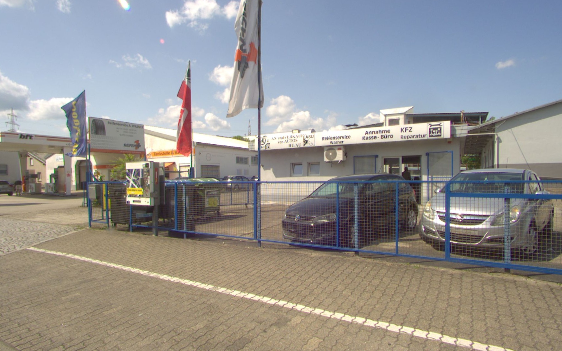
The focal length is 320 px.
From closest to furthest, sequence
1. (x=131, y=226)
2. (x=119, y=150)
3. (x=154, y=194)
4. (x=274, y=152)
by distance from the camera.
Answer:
1. (x=154, y=194)
2. (x=131, y=226)
3. (x=119, y=150)
4. (x=274, y=152)

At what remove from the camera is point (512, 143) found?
27.9 m

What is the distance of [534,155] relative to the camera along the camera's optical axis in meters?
27.2

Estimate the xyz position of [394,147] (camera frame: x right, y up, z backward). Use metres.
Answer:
(4.94, 1.16, -13.98)

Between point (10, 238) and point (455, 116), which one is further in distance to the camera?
point (455, 116)

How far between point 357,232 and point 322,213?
26.5 inches

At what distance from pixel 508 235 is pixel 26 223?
41.7 ft

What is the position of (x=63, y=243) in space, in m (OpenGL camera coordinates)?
(-4.90, -1.48, -6.96)

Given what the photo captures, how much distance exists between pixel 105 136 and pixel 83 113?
9.19 meters

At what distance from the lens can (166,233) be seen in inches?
332

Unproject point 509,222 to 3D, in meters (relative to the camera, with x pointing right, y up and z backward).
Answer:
(3.63, -0.72, -5.14)

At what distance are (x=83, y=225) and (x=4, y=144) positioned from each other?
24.4 meters

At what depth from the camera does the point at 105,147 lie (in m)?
9.69

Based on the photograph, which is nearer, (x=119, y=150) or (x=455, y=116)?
(x=119, y=150)

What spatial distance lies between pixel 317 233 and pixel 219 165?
90.9 ft

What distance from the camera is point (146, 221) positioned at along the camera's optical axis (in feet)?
31.0

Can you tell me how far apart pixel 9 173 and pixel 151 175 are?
56.8 m

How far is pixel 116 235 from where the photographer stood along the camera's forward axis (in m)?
7.65

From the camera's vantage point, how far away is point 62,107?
1676 centimetres

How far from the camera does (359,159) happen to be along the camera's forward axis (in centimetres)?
1476

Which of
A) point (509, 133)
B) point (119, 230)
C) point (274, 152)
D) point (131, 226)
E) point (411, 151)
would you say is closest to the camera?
point (131, 226)

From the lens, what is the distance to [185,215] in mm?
7299

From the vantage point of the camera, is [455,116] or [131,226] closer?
[131,226]
